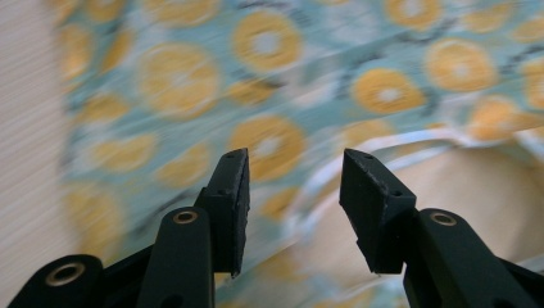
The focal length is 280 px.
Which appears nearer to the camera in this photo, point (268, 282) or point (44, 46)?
point (268, 282)

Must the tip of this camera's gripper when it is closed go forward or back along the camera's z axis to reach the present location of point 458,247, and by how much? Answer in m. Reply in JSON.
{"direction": "back", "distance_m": 0.055}

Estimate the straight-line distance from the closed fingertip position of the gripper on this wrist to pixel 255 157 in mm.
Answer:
76

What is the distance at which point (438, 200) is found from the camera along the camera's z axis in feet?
0.581

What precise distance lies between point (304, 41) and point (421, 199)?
0.474ft

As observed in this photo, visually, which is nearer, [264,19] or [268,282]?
[268,282]

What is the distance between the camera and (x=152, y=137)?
18.9cm

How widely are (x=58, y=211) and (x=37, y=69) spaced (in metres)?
0.123

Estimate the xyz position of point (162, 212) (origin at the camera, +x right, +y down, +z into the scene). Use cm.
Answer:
(-6.7, 3.6, 17.1)

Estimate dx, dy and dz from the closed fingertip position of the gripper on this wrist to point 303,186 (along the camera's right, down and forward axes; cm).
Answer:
(1.0, 1.5, 6.5)

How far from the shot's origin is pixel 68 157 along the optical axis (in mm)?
184

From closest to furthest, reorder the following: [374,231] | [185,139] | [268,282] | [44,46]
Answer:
[374,231]
[268,282]
[185,139]
[44,46]

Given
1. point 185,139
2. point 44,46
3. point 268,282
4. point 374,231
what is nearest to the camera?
point 374,231

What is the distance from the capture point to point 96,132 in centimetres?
18.9

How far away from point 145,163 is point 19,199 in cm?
7.8

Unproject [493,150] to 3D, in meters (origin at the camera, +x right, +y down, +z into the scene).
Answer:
(0.156, -0.002, 0.193)

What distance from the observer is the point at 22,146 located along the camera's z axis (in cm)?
18.7

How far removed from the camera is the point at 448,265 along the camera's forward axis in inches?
2.07

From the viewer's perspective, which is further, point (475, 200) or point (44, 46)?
point (44, 46)

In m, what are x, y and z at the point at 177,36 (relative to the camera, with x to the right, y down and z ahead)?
(-0.072, -0.090, 0.214)

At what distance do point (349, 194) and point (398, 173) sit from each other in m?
0.107

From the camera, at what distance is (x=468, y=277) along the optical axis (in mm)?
50

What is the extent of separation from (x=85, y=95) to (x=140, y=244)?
0.114 m

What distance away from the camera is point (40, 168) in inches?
7.12

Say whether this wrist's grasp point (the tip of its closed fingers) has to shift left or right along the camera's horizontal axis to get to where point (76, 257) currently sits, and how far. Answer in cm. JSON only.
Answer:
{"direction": "left", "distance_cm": 5.1}

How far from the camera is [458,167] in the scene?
0.614 feet

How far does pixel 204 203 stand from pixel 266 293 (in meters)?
0.105
